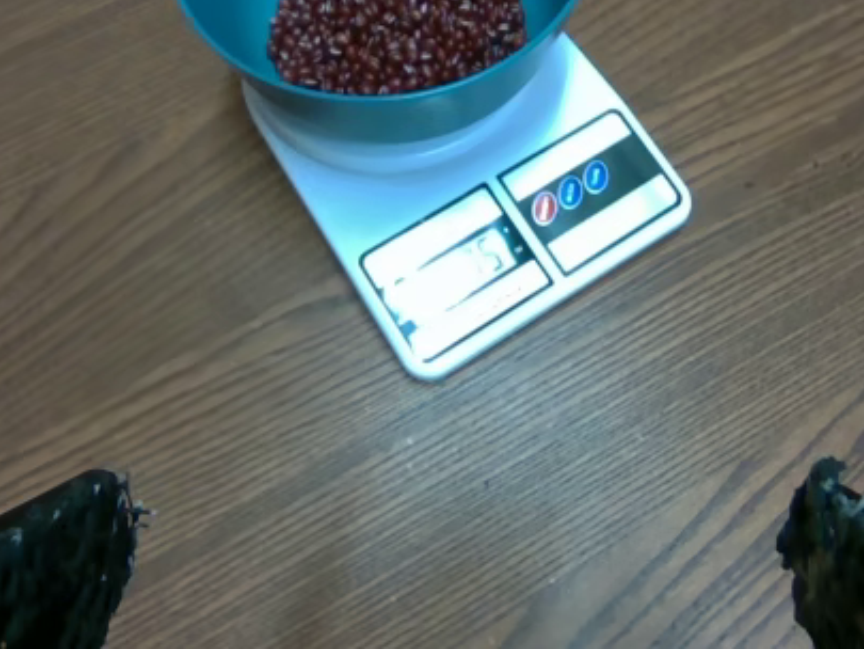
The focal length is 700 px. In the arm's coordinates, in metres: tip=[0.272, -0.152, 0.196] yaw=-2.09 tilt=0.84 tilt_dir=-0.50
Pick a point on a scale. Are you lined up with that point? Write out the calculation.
Scale: at (478, 220)
Where the gripper would land, going straight down: (474, 535)
Error right in the picture ≈ 0.001 m
Error up in the picture ≈ 0.131 m
Picture right, in the arm's axes = (cos(yaw), sin(yaw)) = (cos(-2.09), sin(-2.09)) = (-0.496, -0.868)
Picture up, in the arm's axes = (-sin(yaw), cos(yaw)) = (0.868, -0.496)
Move = error right * picture right + error up * picture up = 0.001 * (-0.496, -0.868) + 0.131 * (0.868, -0.496) = (0.113, -0.066) m
Target = tip + move = (0.272, -0.152) + (0.113, -0.066) = (0.385, -0.218) m
Length of the move = sqrt(0.113^2 + (-0.066)^2) = 0.131 m
Lined up (within 0.02 m)? 0.131 >= 0.02, so no
